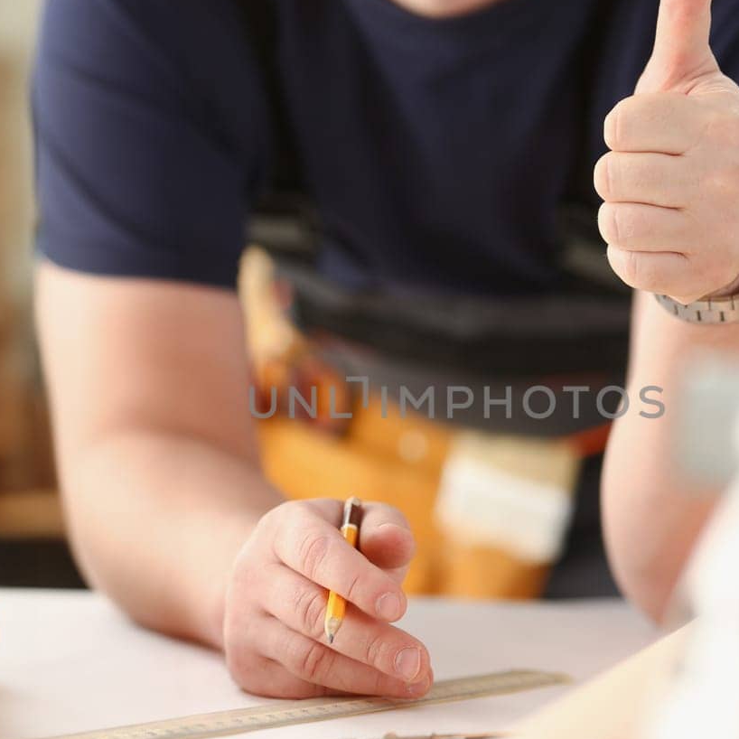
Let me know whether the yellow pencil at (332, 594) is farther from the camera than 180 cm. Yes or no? no
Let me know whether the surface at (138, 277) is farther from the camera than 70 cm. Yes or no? yes
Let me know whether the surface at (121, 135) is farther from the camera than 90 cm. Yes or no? yes
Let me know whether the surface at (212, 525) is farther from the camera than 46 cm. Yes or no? yes
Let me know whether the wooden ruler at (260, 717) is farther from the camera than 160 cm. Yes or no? no
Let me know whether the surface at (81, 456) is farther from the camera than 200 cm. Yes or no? no
